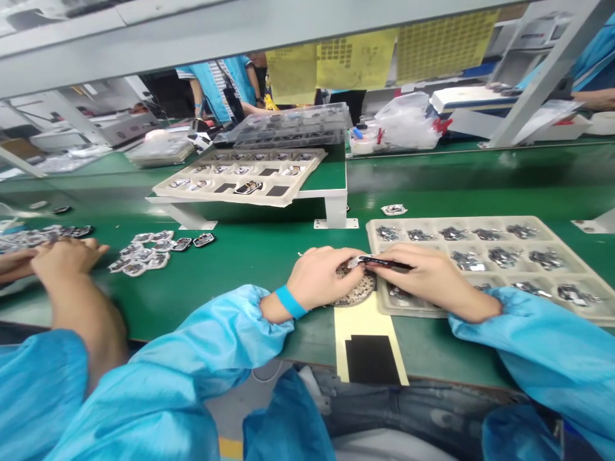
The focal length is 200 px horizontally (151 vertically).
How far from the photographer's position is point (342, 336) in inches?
11.39

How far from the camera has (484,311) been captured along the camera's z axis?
227 mm

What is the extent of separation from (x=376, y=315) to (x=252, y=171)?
40.7 cm

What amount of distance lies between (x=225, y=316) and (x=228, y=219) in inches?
13.27

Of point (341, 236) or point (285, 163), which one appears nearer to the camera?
point (285, 163)

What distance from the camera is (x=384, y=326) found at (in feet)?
0.95

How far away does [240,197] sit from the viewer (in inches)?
13.00

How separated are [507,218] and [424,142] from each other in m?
0.45

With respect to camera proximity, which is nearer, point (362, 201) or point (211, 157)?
point (211, 157)

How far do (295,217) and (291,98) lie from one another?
0.43 m

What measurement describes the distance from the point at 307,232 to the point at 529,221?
427mm

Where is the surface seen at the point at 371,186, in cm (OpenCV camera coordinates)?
(26.2, -23.9, 81.0)

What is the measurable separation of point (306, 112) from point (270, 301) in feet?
2.05

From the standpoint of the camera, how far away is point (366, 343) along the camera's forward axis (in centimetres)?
27.9

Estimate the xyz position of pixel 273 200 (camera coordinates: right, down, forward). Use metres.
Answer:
(-0.052, -0.062, 0.307)

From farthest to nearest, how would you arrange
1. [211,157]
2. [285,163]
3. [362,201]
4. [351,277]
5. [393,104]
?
[362,201]
[393,104]
[211,157]
[285,163]
[351,277]

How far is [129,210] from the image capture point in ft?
3.41

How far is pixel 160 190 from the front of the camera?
1.285 ft

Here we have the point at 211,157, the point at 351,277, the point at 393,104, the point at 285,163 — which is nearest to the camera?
the point at 351,277

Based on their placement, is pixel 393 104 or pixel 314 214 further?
pixel 393 104

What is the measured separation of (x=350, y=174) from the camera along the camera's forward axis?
0.76m

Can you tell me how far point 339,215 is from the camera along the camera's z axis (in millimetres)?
398

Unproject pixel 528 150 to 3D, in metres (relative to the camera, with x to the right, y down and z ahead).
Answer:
(0.694, -0.336, 0.621)
